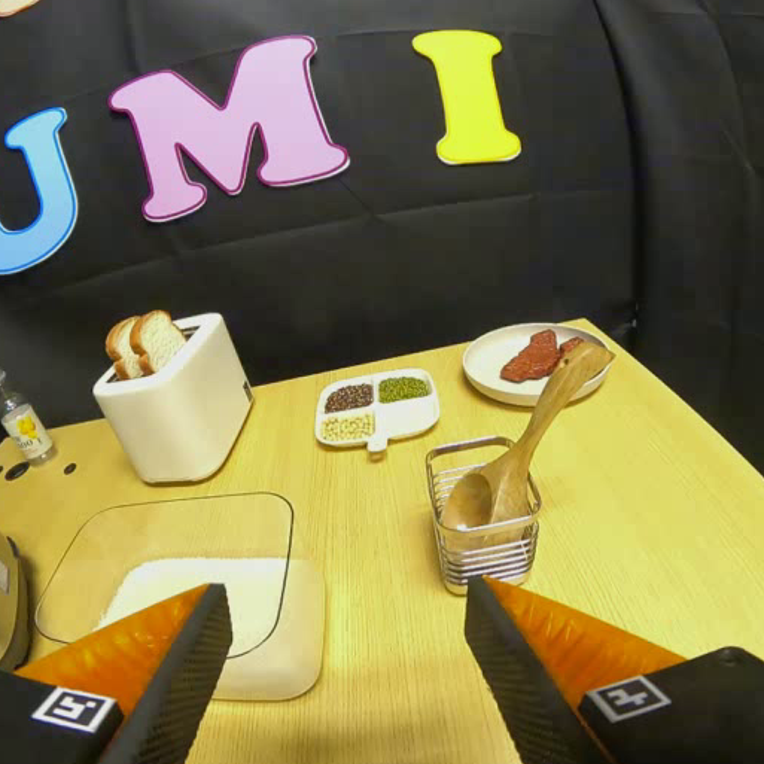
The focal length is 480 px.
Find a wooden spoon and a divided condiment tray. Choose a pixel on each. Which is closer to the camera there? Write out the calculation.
Wooden spoon: pixel (523, 444), depth ~ 32.4 cm
Divided condiment tray: pixel (376, 407), depth ~ 62.6 cm
Compare the depths: 32.4 < 62.6
Closer to the camera: wooden spoon
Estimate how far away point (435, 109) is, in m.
0.70
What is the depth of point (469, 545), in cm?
31.7
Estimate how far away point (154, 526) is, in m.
0.45
